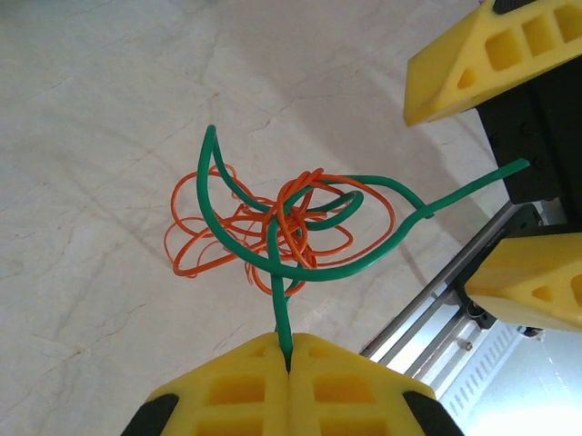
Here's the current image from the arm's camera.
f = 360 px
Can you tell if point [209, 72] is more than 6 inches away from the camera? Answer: Yes.
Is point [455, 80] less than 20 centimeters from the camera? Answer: Yes.
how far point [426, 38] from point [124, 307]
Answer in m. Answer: 0.483 meters.
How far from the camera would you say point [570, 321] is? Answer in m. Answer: 0.106 meters.
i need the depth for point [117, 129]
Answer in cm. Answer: 28.4 centimeters.
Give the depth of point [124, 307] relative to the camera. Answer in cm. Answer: 26.3 centimeters.
